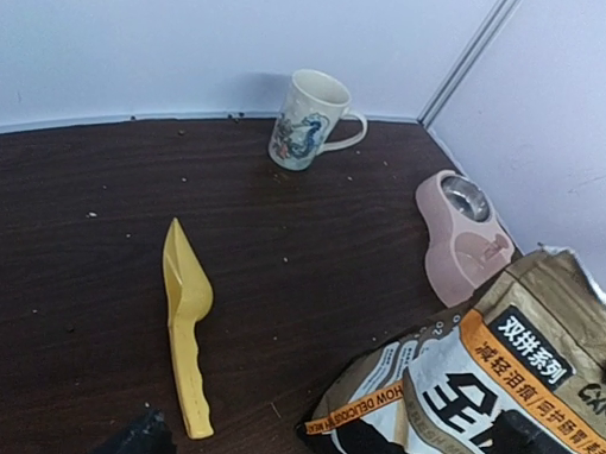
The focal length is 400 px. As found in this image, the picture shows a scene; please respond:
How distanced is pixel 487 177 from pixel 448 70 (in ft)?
0.89

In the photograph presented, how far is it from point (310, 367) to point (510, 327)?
0.28m

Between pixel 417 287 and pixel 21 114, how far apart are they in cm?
65.2

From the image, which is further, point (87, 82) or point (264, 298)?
point (87, 82)

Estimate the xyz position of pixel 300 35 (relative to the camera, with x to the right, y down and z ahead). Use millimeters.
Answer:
(-8, -321, 617)

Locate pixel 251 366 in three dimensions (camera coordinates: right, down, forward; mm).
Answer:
(-56, 148, 404)

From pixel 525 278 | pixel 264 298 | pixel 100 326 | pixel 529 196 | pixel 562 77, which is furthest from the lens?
pixel 529 196

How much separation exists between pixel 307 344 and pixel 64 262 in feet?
0.96

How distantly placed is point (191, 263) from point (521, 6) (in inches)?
33.06

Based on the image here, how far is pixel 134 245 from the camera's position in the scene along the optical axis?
17.44 inches

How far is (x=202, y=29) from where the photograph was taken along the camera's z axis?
1.750 ft

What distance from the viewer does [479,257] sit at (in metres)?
0.64

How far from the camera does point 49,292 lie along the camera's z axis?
364 mm

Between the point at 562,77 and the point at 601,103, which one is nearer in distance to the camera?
the point at 601,103

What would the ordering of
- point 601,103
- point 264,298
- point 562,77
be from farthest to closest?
1. point 562,77
2. point 601,103
3. point 264,298

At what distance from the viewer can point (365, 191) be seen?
2.180ft

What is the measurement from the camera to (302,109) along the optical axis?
1.772 ft

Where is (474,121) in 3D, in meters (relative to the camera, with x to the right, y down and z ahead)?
(0.400, -0.249, 0.854)

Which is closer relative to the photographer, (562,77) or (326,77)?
(326,77)

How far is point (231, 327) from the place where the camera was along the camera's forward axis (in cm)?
42.5

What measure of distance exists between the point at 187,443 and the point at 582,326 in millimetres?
338

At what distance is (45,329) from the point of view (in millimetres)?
339

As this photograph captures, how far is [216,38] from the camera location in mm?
557
